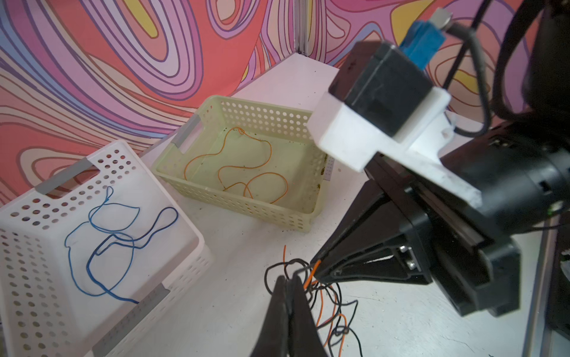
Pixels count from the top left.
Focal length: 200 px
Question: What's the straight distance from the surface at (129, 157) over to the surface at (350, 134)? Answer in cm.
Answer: 47.1 cm

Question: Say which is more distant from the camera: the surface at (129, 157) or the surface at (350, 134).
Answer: the surface at (129, 157)

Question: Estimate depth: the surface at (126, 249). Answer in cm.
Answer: 34.5 cm

